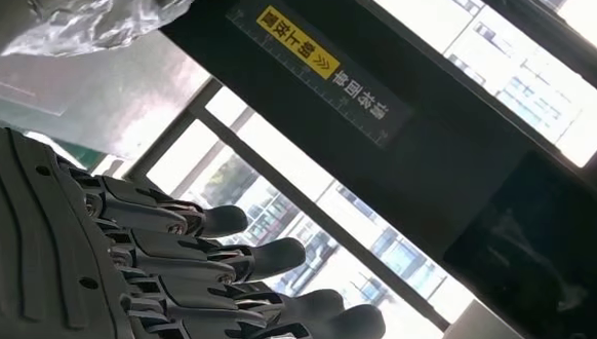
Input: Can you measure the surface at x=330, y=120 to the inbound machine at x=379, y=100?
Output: Somewhere around 0.046 m.
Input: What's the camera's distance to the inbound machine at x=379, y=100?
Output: It's 0.394 m away.
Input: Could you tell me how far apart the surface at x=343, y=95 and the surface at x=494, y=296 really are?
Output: Roughly 0.214 m.
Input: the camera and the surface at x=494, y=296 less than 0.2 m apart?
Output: No
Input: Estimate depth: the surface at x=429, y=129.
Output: Approximately 0.388 m.
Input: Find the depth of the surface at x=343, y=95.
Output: Roughly 0.397 m.
